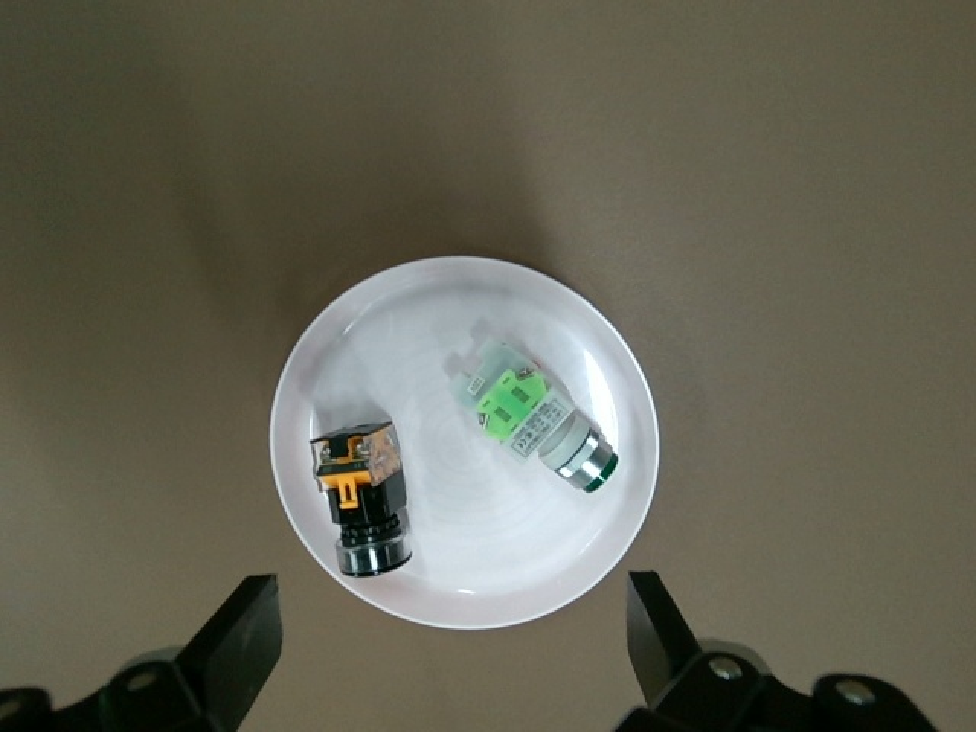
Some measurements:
the depth at the plate, in cm? Return JSON. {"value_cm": 30.1}
Does the plate surpass 23 centimeters in width? Return JSON. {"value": false}
